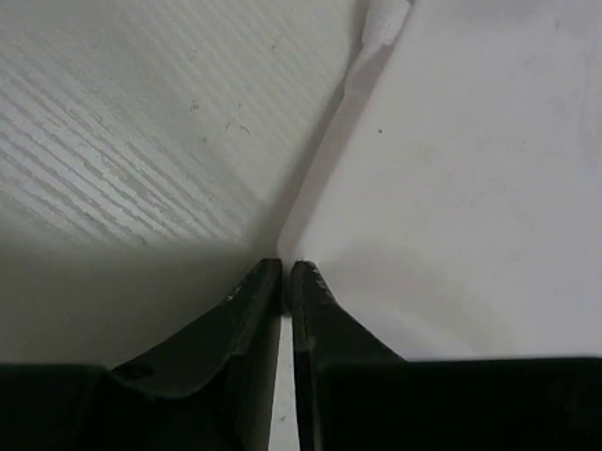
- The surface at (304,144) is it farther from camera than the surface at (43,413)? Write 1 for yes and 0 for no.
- 1
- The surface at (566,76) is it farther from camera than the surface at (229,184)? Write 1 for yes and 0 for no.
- 1
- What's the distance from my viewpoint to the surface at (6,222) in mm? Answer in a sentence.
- The surface at (6,222) is at a depth of 104 mm.
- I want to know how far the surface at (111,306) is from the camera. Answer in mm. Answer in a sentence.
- The surface at (111,306) appears at a camera distance of 123 mm.
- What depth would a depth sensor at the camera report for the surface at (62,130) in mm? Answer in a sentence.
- Looking through the camera, the surface at (62,130) is about 109 mm away.
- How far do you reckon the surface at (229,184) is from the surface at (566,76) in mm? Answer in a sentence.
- The actual distance between the surface at (229,184) and the surface at (566,76) is close to 223 mm.
